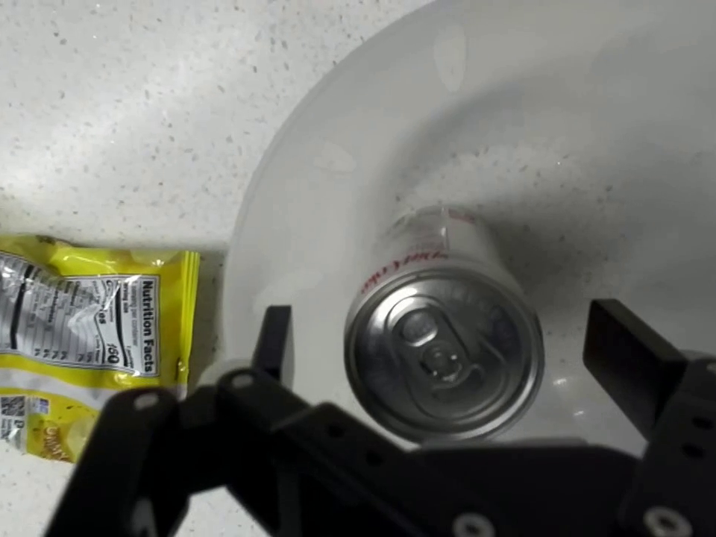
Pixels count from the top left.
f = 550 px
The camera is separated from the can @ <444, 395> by 16 centimetres.
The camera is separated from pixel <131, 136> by 25 centimetres.
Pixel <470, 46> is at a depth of 23 centimetres.
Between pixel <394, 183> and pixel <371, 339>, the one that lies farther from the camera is pixel <394, 183>.
